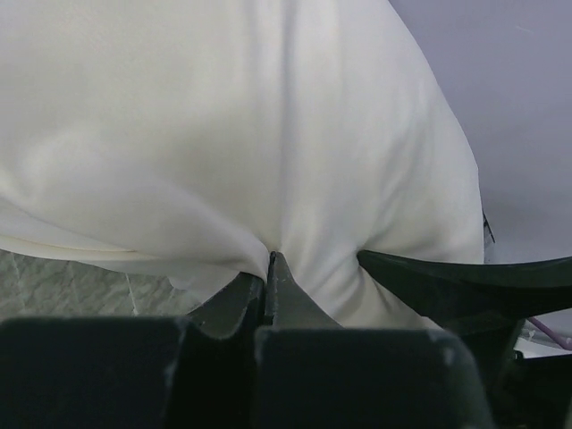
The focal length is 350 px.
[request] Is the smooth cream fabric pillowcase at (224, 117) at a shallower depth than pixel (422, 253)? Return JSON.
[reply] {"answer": true}
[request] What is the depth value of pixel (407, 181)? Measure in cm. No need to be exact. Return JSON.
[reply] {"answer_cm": 22}
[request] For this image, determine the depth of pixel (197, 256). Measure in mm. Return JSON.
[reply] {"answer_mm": 136}
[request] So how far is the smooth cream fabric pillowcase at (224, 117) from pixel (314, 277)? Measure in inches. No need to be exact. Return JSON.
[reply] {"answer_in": 3}
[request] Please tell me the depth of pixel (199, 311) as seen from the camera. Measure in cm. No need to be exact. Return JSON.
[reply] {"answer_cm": 8}
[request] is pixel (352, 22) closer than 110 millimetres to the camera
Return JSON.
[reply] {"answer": false}
